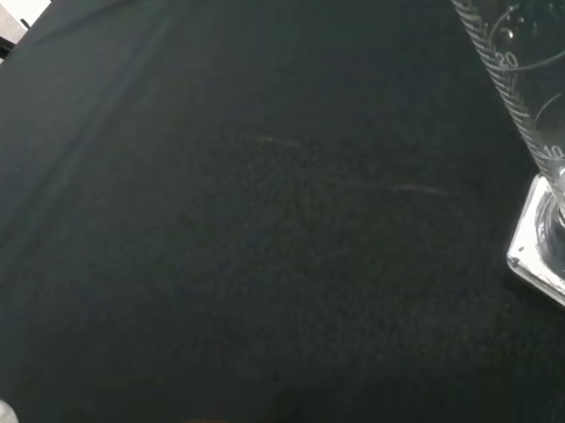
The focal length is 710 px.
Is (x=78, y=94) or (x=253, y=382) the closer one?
(x=253, y=382)

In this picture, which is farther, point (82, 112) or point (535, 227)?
point (82, 112)

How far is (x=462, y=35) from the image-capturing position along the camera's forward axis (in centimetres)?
30.0

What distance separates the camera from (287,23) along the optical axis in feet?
1.299

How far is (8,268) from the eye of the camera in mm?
384

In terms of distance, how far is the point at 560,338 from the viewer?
189mm

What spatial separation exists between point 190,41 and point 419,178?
0.810ft

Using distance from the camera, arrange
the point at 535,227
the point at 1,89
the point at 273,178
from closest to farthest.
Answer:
the point at 535,227 < the point at 273,178 < the point at 1,89

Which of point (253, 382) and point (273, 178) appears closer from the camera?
point (253, 382)

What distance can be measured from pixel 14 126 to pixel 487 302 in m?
0.424

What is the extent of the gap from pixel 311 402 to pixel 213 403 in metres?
0.038

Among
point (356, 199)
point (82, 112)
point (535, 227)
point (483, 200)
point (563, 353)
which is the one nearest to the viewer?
point (563, 353)

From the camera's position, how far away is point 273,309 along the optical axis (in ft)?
0.829

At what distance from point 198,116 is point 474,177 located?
0.181 m

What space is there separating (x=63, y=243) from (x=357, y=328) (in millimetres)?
198

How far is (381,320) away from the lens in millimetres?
224

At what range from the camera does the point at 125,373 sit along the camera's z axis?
273 mm

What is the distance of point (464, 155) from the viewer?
0.826 feet

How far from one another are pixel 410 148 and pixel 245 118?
10.7cm

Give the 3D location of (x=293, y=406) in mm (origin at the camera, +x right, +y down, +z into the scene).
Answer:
(3, 60, 221)

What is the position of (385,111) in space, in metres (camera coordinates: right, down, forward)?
(0.042, -0.041, 0.293)

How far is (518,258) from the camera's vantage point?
0.681ft

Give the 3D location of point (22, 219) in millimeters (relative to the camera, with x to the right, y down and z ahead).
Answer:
(-152, 4, 414)
